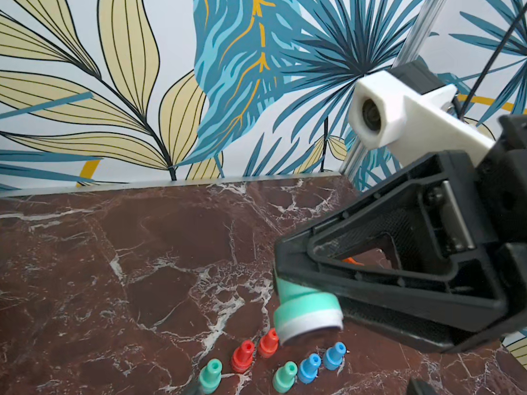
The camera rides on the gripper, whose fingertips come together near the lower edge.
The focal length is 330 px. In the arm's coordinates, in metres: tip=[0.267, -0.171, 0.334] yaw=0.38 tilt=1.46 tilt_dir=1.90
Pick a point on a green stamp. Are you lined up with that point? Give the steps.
Green stamp: at (307, 312)
Going straight down, the gripper lands: below the picture
Error right in the picture ≈ 0.000 m
Error up in the picture ≈ 0.028 m
Picture right, in the arm's axes = (cos(yaw), sin(yaw)) = (cos(0.38), sin(0.38)) = (0.929, 0.371)
Picture up, in the arm's axes = (-sin(yaw), cos(yaw)) = (-0.371, 0.929)
Move = error right * picture right + error up * picture up = 0.000 * (0.929, 0.371) + 0.028 * (-0.371, 0.929) = (-0.010, 0.026) m
Goal = tip + move = (0.267, -0.171) + (-0.010, 0.026) = (0.257, -0.145) m
Distance to move = sqrt((-0.010)^2 + 0.026^2) = 0.028 m
Lined up (within 0.02 m)? 0.028 >= 0.02, so no
